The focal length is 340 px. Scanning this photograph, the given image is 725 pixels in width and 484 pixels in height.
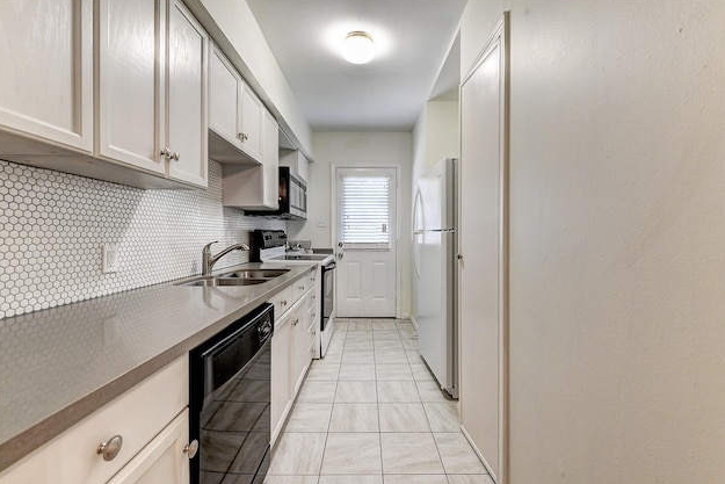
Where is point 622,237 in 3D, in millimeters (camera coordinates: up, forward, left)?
(11, 811, -622)

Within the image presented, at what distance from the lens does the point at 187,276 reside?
76.6 inches

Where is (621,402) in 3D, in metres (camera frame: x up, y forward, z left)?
(-0.38, 0.81, -0.62)

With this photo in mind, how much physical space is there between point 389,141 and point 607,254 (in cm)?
422

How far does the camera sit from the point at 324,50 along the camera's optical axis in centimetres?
272

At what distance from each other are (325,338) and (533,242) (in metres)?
2.56

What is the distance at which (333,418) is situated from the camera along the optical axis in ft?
7.18

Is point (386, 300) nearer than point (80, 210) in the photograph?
No

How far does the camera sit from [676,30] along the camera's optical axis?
67 cm

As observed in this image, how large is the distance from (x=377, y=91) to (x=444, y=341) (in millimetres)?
2497

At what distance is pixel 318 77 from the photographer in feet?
10.4

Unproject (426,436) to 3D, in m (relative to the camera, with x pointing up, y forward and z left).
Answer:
(-1.14, 1.99, -0.37)

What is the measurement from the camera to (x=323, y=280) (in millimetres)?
3374

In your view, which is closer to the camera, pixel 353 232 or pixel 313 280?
pixel 313 280

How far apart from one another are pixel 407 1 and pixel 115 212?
2041 mm

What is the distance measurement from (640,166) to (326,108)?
3608mm

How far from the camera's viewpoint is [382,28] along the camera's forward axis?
2425 mm

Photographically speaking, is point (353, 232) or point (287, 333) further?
point (353, 232)

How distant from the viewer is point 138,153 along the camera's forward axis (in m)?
1.16

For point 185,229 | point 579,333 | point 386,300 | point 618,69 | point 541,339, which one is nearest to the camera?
point 618,69

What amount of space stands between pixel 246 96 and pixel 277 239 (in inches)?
62.7

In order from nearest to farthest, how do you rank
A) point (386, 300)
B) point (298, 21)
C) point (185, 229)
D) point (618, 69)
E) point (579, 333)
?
point (618, 69), point (579, 333), point (185, 229), point (298, 21), point (386, 300)

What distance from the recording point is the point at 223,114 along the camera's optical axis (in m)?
1.85
